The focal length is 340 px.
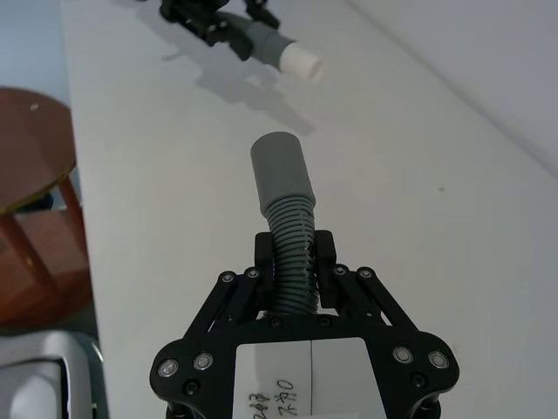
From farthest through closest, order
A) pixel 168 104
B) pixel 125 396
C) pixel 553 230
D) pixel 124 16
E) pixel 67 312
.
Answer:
pixel 67 312, pixel 124 16, pixel 168 104, pixel 553 230, pixel 125 396

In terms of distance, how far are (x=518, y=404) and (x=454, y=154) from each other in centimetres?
28.7

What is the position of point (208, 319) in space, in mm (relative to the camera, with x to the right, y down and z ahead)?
(-27, 44, 137)

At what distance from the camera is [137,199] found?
37.3cm

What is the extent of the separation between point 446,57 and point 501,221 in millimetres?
291

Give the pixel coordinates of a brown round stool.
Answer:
(30, 153)

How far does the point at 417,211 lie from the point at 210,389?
32.3cm

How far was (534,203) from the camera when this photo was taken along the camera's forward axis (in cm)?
36.5

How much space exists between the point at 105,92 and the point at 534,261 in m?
0.58

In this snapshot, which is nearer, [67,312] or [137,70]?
[137,70]

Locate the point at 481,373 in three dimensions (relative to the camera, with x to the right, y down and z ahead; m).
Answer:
(0.153, 0.122, 0.255)

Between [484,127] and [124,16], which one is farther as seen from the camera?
[124,16]

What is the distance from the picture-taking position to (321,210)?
1.242 ft

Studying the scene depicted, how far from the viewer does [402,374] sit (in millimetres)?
104

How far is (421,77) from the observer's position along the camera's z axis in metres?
0.54

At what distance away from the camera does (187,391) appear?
0.342ft

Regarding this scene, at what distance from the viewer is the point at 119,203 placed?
369 millimetres

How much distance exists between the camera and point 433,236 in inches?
13.63
